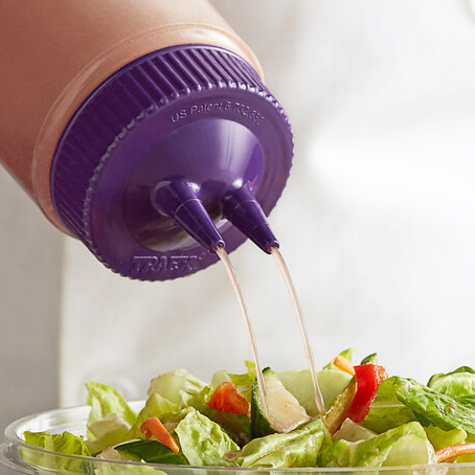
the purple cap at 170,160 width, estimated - 69 millimeters
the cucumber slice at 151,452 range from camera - 381 millimeters
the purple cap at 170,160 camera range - 375 millimeters
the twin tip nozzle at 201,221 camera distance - 376 millimeters
